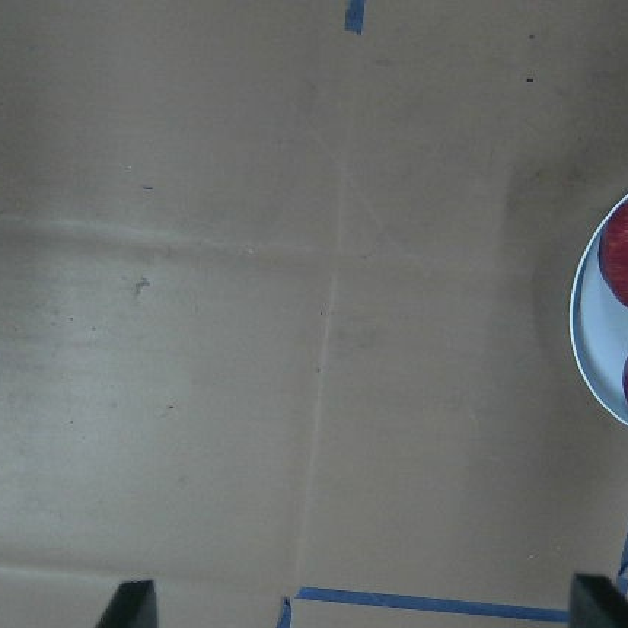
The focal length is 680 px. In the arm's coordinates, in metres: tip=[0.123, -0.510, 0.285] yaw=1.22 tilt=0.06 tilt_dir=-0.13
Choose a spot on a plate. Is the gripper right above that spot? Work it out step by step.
Plate: at (605, 328)
Spot straight below the gripper: (324, 367)
Offset right in the image ≈ 0.179 m
Offset up in the image ≈ 0.023 m
Image right, in the arm's axes = (cos(yaw), sin(yaw)) = (cos(1.22), sin(1.22)) = (0.344, 0.939)
Image up, in the arm's axes = (-sin(yaw), cos(yaw)) = (-0.939, 0.344)
Move = offset right × image right + offset up × image up = 0.179 × (0.344, 0.939) + 0.023 × (-0.939, 0.344) = (0.040, 0.176) m
Target = tip + move = (0.123, -0.510) + (0.040, 0.176) = (0.163, -0.334) m
Length of the move = √(0.040² + 0.176²) = 0.180 m
Lined up (within 0.02 m)? 0.180 ≥ 0.02, so no
